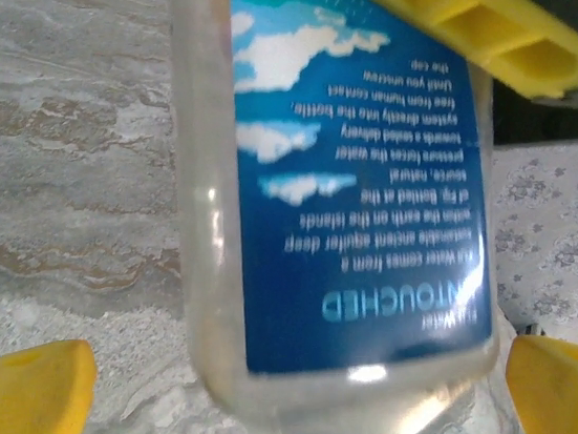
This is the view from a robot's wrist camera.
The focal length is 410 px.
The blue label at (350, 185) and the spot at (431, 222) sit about 1.4 centimeters from each other.
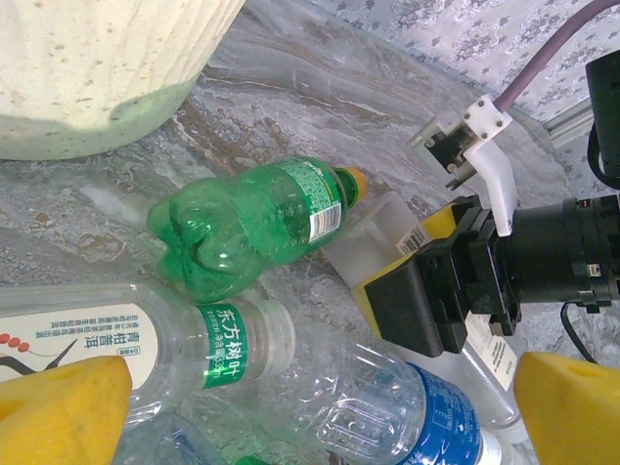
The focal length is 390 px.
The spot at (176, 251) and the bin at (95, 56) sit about 8.9 centimeters from each other.
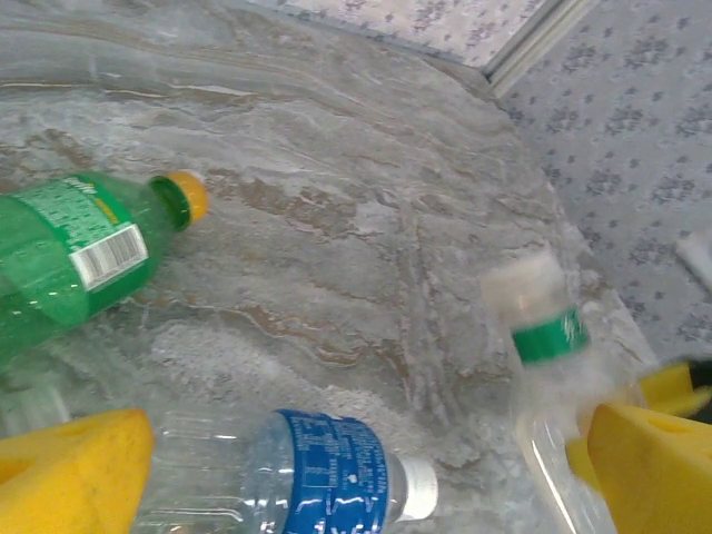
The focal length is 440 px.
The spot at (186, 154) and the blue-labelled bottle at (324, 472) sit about 22.2 centimeters from each other.
